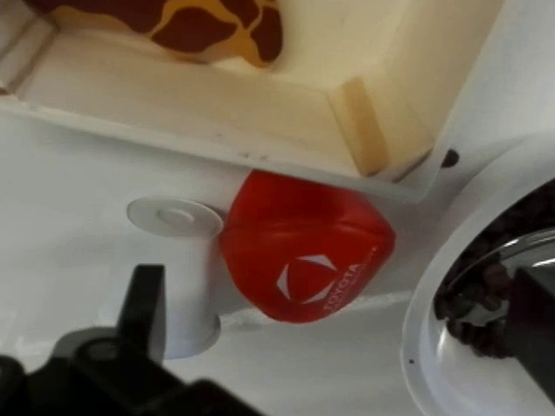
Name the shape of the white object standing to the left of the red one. It is roughly a cylinder with a round, flat top.
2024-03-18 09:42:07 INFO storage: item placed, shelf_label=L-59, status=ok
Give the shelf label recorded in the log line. L-59
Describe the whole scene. A red object with white Toyota branding sits on a white surface beside a white cylindrical object. Above it is a pale open box holding something with a brown and orange giraffe-like pattern, and to the right is a round white container with small dark pieces in it. Black gripper parts show at the lower left and the right edge.
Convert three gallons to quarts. Three gallons is 12 quarts.
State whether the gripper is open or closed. The gripper looks open, with its black fingers well apart at the left and right edges.
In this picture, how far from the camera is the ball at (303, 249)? The camera is 21.2 centimetres from the ball at (303, 249).
